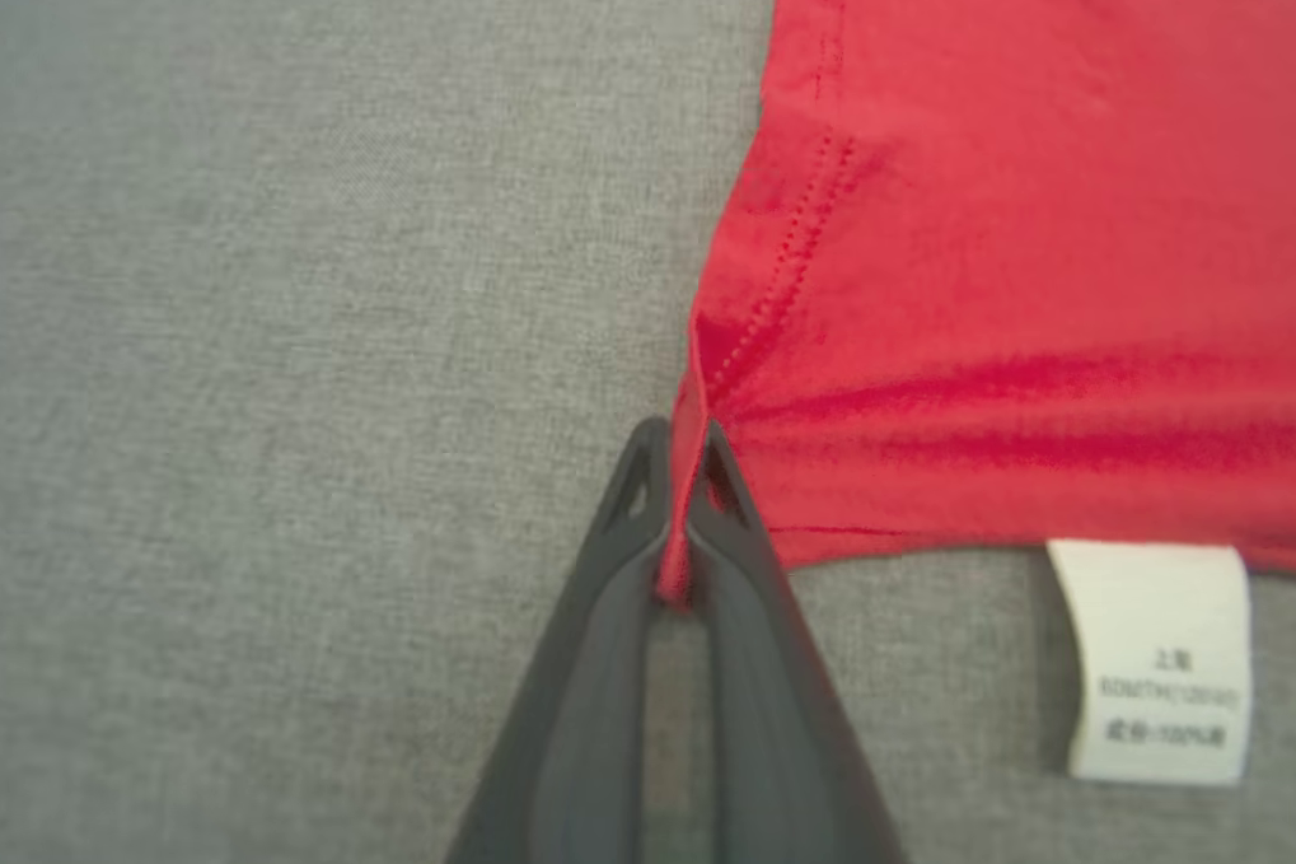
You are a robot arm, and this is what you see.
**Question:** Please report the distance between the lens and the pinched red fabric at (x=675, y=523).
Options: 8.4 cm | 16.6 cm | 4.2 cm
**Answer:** 8.4 cm

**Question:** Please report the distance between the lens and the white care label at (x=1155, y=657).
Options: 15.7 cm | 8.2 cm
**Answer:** 8.2 cm

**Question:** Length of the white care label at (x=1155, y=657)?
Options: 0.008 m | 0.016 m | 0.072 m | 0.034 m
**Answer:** 0.034 m

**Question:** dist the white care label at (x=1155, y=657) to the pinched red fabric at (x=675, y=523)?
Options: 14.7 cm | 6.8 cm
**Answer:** 6.8 cm

